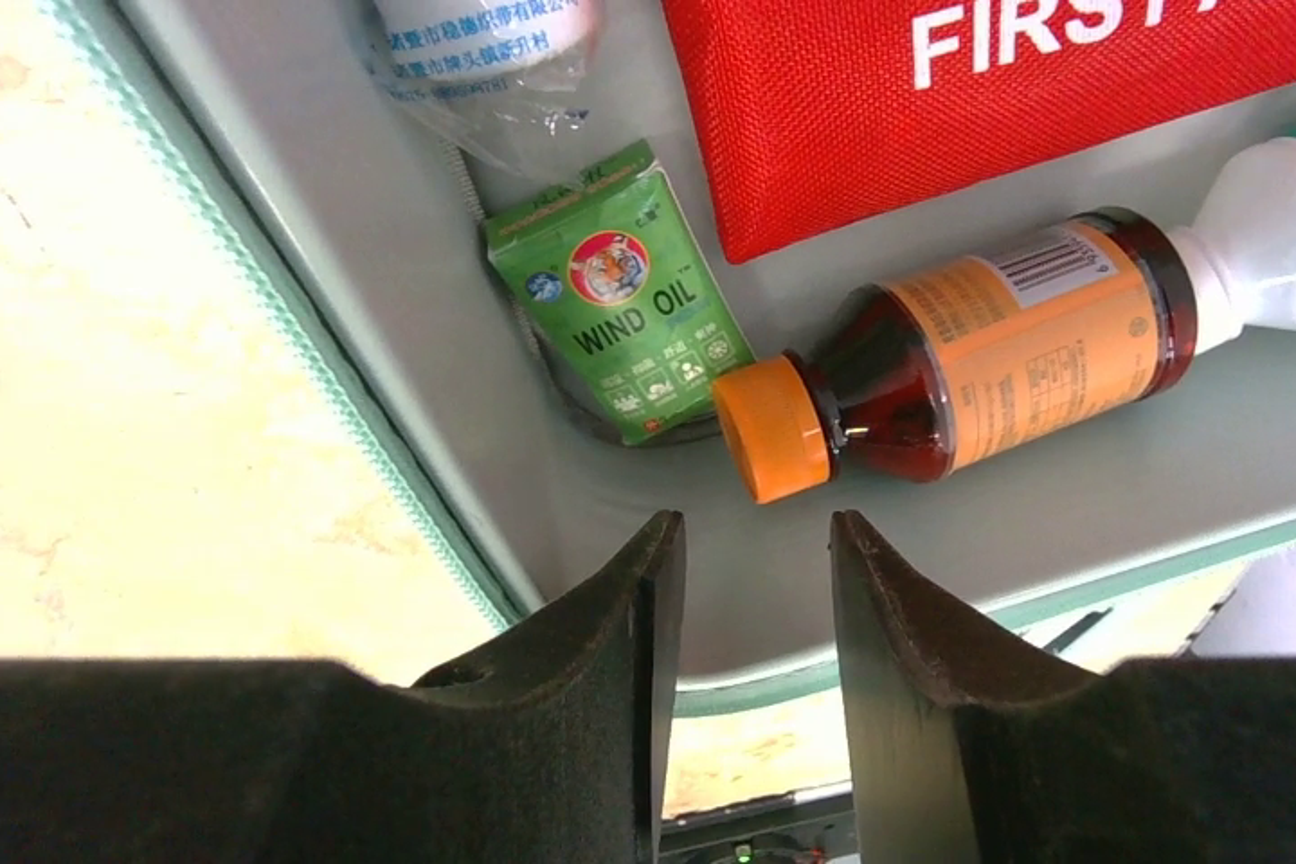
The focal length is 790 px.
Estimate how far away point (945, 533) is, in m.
0.159
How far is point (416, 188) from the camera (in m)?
0.117
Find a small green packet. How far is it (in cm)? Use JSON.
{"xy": [596, 256], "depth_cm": 14.6}
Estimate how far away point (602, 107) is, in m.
0.140
